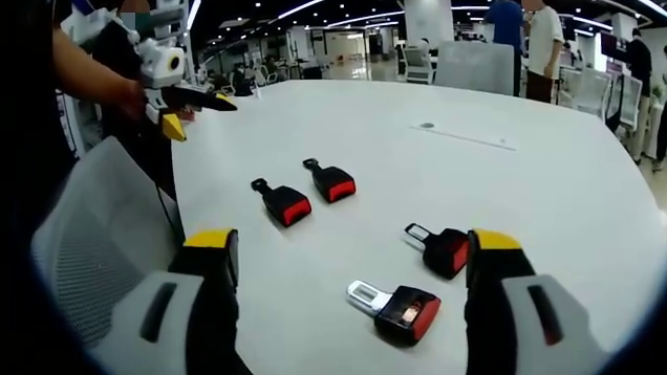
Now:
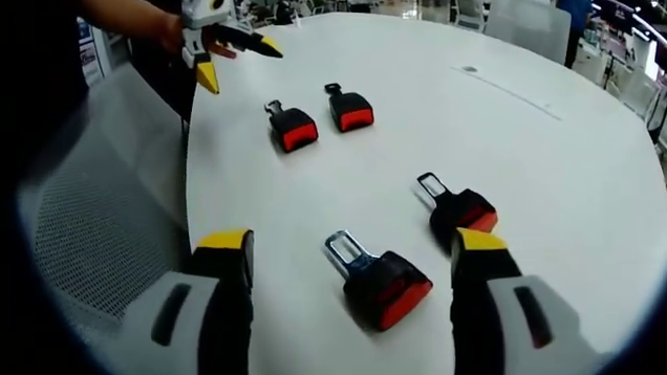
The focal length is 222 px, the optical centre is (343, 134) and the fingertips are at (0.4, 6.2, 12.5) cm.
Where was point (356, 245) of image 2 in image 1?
[371, 289]
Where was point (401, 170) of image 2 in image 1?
[388, 226]
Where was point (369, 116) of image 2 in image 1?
[352, 186]
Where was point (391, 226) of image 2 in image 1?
[394, 270]
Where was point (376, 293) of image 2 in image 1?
[399, 318]
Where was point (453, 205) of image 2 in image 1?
[439, 243]
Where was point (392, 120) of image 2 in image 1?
[370, 186]
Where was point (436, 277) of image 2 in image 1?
[443, 295]
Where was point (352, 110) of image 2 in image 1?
[337, 183]
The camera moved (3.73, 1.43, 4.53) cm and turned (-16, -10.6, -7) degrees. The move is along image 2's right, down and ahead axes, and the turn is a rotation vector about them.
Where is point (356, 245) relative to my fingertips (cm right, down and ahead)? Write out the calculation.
In image 1: (371, 289)
Lens distortion: large, but it mostly cancels out here
Corrected for the turn = (371, 289) rotated by (16, 10.6, 7) degrees = (394, 218)
Shift in x = 394 - 356 = 38 px
Pixels from centre = 394 - 343 = 51 px
Depth = (focal length · move right - pixels from centre · move ahead) / shift = (222 · 3.73 - 51 · 4.53) / 38 = (828.06 - 231.03) / 38 = 597.03 / 38 = 15.7 cm
Right of the camera ≈ 1.0 cm
Down from the camera ≈ 8.7 cm
From the fingertips = (right, down, depth) - fingertips = (1.0, 8.7, 15.7) - (0.4, 6.2, 12.5) = (0.6, 2.5, 3.2) cm
Between the fingers? no
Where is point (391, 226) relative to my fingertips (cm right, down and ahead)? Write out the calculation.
In image 1: (394, 270)
Lens distortion: large, but it mostly cancels out here
Corrected for the turn = (394, 270) rotated by (16, 10.6, 7) degrees = (418, 207)
Shift in x = 418 - 391 = 27 px
Pixels from centre = 418 - 343 = 75 px
Depth = (focal length · move right - pixels from centre · move ahead) / shift = (222 · 3.73 - 75 · 4.53) / 27 = (828.06 - 339.75) / 27 = 488.31 / 27 = 18.1 cm
Right of the camera ≈ 4.2 cm
Down from the camera ≈ 8.2 cm
From the fingertips = (right, down, depth) - fingertips = (4.2, 8.2, 18.1) - (0.4, 6.2, 12.5) = (3.8, 2.0, 5.6) cm
Between the fingers? no
